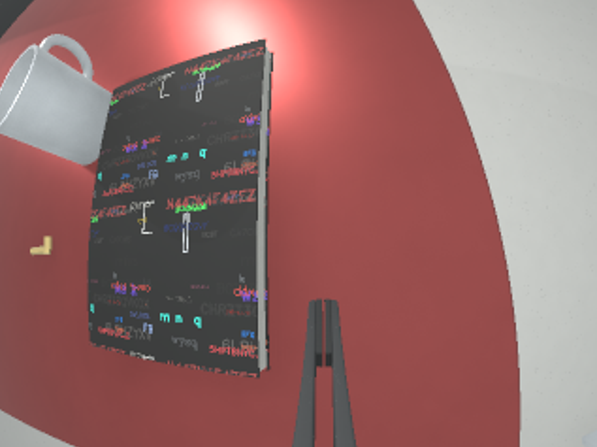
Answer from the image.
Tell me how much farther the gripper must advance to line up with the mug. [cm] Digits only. 8.4
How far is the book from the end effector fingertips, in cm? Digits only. 9.6
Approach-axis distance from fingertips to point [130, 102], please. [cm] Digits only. 12.4
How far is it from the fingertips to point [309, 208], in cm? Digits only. 6.1
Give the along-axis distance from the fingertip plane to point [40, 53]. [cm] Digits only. 8.5
